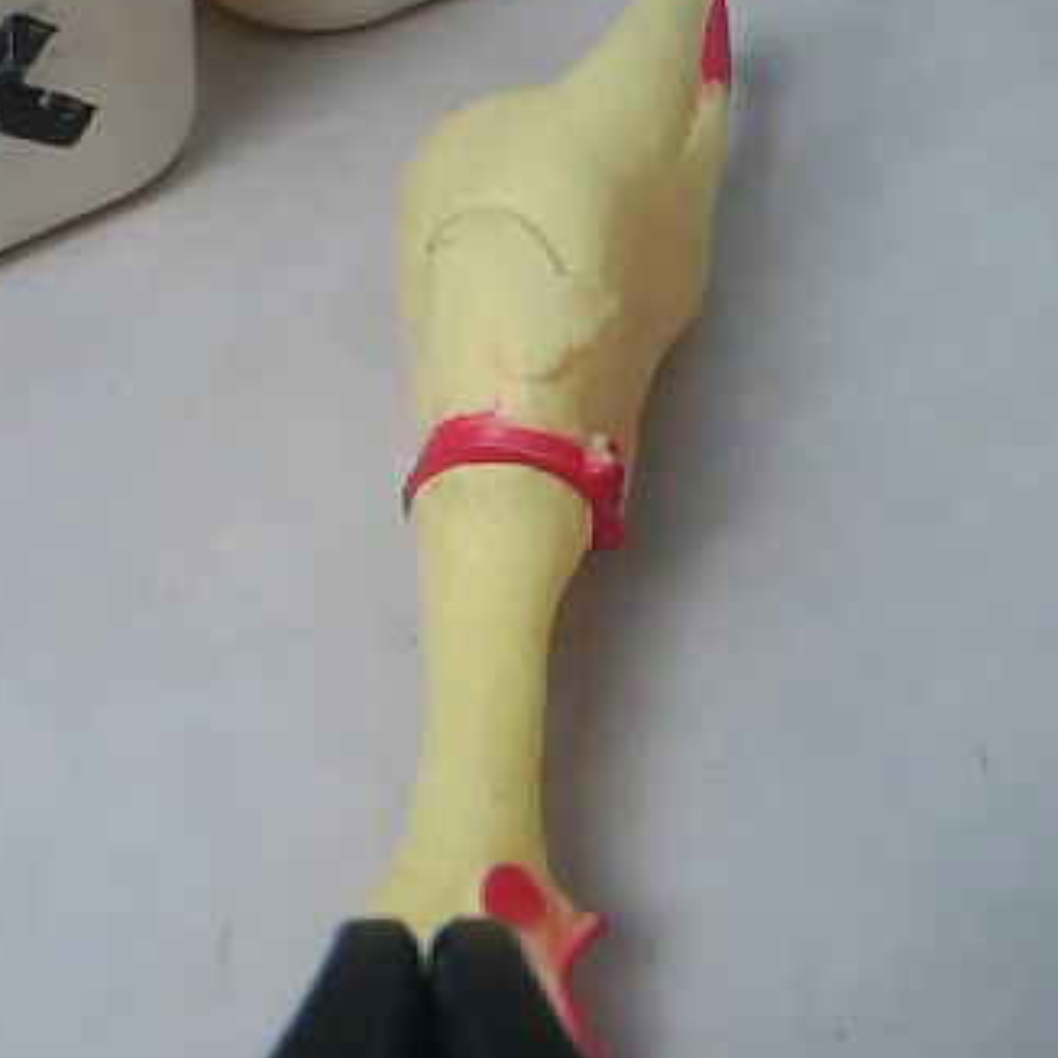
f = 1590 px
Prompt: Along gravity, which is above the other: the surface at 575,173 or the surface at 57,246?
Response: surface at 575,173

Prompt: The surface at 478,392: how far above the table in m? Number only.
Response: 0.067

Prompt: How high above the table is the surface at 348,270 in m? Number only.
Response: 0.000

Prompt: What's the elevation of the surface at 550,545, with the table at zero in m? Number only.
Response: 0.052

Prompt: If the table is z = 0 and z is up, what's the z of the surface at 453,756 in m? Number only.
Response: 0.040

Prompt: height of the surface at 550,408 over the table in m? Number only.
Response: 0.068

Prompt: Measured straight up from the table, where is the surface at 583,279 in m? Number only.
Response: 0.079

